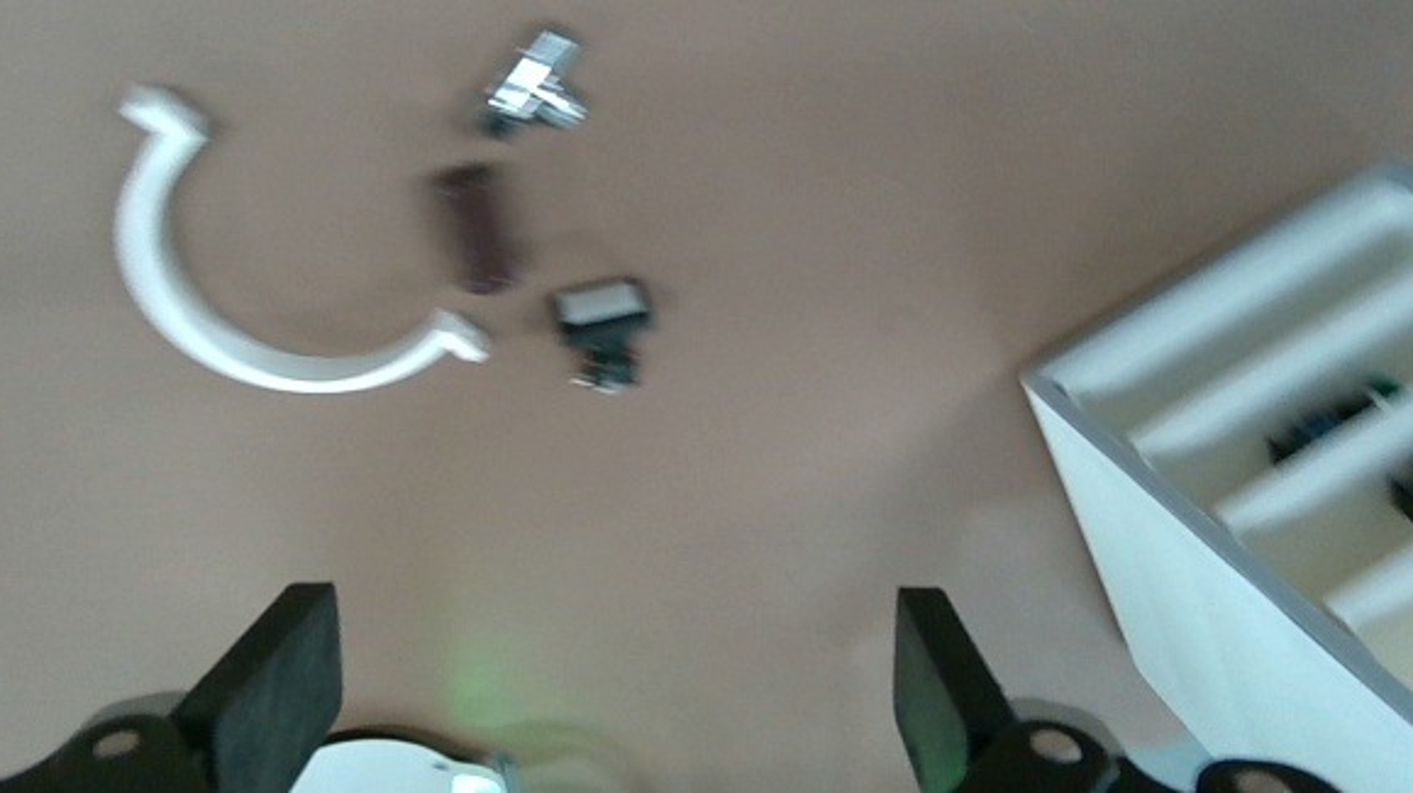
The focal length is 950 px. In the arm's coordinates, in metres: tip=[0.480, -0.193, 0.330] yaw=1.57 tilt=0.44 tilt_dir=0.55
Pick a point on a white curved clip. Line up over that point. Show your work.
White curved clip: pixel (157, 279)
Where the gripper would land: (487, 122)
Error right in the picture ≈ -0.164 m
Error up in the picture ≈ -0.063 m
Picture right, in the arm's axes = (cos(yaw), sin(yaw)) = (cos(1.57), sin(1.57)) = (0.001, 1.000)
Picture up, in the arm's axes = (-sin(yaw), cos(yaw)) = (-1.000, 0.001)
Move = error right × picture right + error up × picture up = -0.164 × (0.001, 1.000) + (-0.063) × (-1.000, 0.001) = (0.063, -0.164) m
Goal = tip + move = (0.480, -0.193) + (0.063, -0.164) = (0.543, -0.357) m
Distance to move = √(0.063² + (-0.164)²) = 0.176 m
Already lined up (within 0.02 m)? 0.176 ≥ 0.02, so no
